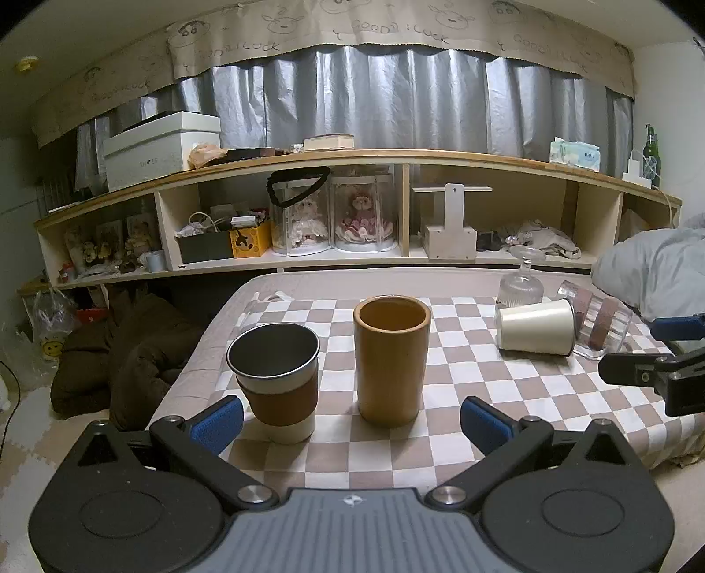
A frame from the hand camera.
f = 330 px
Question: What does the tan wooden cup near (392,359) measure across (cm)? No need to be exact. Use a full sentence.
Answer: From the image, the width of the tan wooden cup near (392,359) is estimated at 7 centimetres.

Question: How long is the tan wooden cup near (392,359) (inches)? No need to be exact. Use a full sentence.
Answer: The physical length of the tan wooden cup near (392,359) comes to roughly 5 inches.

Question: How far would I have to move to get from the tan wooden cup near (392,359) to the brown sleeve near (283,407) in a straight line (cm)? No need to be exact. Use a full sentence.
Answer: The tan wooden cup near (392,359) and the brown sleeve near (283,407) are 11 centimetres apart.

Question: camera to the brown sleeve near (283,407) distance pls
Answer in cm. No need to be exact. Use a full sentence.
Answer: Measured from the camera, the brown sleeve near (283,407) is 28 centimetres away.

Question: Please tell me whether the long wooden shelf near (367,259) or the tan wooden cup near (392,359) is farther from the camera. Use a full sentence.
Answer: Measured from the camera, the farther of the long wooden shelf near (367,259) and the tan wooden cup near (392,359) is the long wooden shelf.

